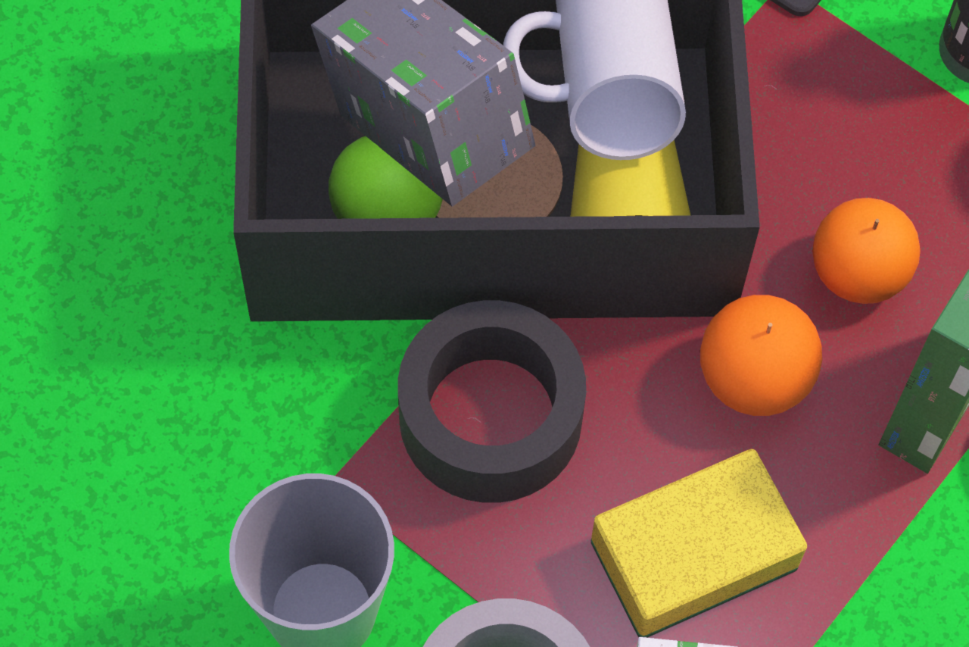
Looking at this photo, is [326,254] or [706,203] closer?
[326,254]

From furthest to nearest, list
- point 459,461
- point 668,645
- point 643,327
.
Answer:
1. point 643,327
2. point 459,461
3. point 668,645

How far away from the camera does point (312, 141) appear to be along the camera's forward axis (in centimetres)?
144.3

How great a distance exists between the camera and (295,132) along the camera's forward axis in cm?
144.6

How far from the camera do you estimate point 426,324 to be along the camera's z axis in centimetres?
134.0

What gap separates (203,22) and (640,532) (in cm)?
46.1

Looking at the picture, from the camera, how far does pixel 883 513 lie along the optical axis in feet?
4.414

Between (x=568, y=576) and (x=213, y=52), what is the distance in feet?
1.389

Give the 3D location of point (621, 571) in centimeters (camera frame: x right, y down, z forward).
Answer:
(7.8, 14.1, 128.6)

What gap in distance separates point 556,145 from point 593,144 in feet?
0.339

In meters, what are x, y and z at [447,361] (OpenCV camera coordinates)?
(-0.023, 0.023, 1.360)

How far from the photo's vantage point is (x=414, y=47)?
1.299m

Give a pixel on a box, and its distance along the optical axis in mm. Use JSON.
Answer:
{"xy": [426, 90], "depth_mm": 1275}

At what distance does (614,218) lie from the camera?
1291 millimetres

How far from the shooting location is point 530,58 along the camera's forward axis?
1471 mm

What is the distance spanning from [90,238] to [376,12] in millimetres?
243

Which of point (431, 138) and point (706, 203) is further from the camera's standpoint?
point (706, 203)

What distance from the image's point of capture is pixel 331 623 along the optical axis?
1201 millimetres
